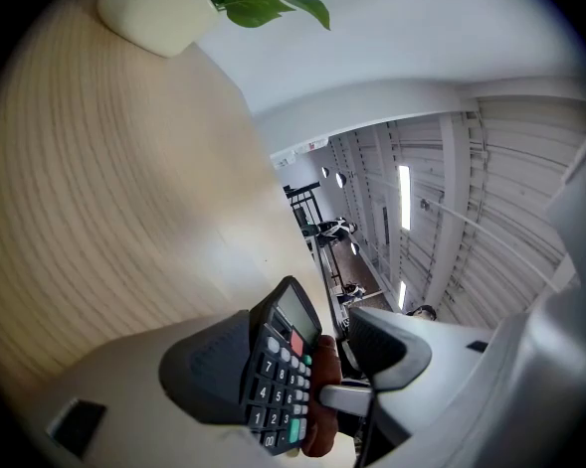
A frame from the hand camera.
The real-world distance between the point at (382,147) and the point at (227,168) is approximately 3712 mm.
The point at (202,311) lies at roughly 85 mm from the camera.
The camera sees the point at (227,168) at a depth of 186 mm.
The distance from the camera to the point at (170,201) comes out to 88 mm.
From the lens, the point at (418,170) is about 2111 mm away.
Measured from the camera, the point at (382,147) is 2711 mm away.
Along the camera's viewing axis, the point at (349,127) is 921 mm out.
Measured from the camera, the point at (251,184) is 259 mm away.
